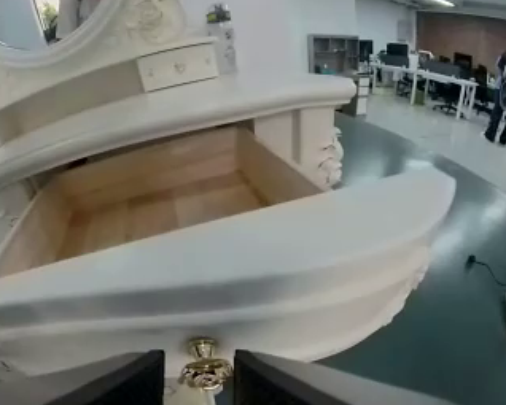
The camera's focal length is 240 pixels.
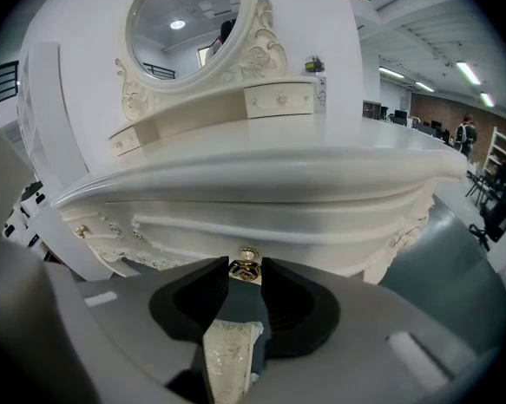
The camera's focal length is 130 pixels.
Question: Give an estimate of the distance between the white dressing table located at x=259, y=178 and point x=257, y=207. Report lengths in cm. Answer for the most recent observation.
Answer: 3.3

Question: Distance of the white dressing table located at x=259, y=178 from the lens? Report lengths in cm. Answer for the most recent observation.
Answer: 6.6

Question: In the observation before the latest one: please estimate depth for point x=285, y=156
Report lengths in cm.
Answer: 25.8

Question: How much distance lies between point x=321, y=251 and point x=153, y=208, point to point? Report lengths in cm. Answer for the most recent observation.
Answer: 16.3

